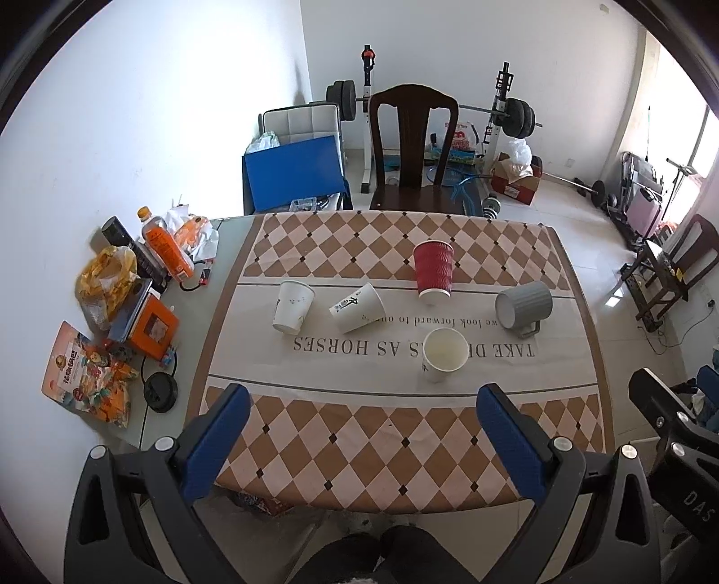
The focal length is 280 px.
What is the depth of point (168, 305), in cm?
59.9
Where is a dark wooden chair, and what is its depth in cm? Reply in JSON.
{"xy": [414, 153], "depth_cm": 119.9}
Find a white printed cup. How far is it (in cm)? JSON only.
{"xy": [358, 308], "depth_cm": 49.7}
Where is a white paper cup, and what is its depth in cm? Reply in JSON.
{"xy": [444, 354], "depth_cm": 43.4}
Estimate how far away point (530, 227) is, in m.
0.691
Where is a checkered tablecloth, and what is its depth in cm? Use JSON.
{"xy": [360, 431], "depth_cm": 43.3}
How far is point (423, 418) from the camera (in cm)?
44.1
